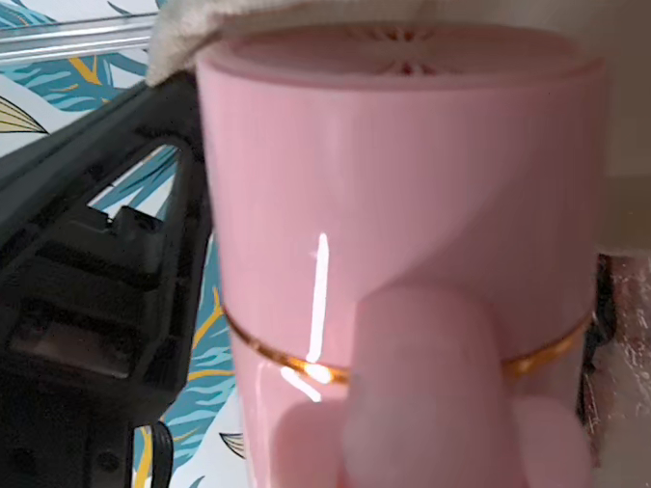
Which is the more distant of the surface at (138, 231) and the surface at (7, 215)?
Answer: Of the surface at (138, 231) and the surface at (7, 215), the one sitting further away is the surface at (138, 231).
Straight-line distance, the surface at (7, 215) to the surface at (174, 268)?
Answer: The vector from the surface at (7, 215) to the surface at (174, 268) has a length of 3.9 cm.
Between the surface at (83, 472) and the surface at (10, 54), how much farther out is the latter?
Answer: The depth of the surface at (10, 54) minus the depth of the surface at (83, 472) comes out to 80.0 cm.
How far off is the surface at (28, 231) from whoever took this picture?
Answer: The surface at (28, 231) has a depth from the camera of 15.7 cm.
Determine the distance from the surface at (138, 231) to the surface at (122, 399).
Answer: The straight-line distance between the surface at (138, 231) and the surface at (122, 399) is 4.4 cm.
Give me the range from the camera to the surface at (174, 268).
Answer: From the lens, the surface at (174, 268) is about 17.6 cm away.
